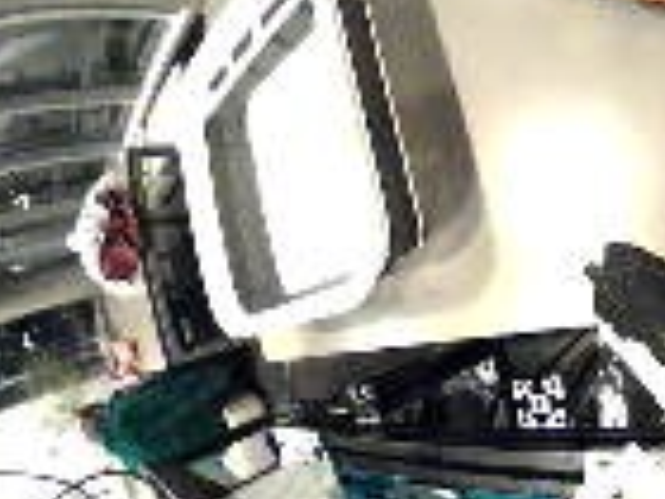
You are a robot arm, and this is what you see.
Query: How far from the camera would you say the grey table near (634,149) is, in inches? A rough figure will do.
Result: 8in
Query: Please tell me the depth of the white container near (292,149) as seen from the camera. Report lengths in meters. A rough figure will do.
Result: 0.48m
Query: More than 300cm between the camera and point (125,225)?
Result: no
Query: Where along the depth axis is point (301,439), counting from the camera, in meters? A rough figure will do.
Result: 0.47m
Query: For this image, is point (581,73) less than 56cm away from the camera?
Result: yes
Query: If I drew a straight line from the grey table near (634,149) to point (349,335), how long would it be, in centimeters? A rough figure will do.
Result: 38cm
